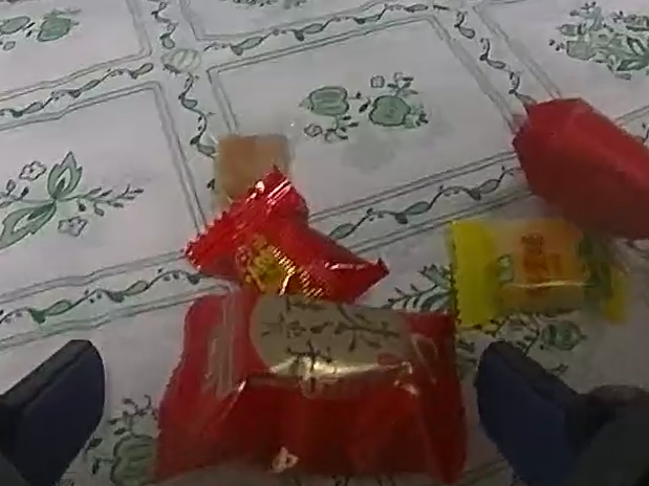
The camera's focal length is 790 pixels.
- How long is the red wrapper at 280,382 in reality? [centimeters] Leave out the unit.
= 6.2
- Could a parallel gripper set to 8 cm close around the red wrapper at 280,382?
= Yes
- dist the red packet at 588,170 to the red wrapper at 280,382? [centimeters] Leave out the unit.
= 9.3
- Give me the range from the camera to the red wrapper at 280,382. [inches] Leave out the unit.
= 5.9
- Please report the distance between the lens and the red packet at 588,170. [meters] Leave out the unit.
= 0.184
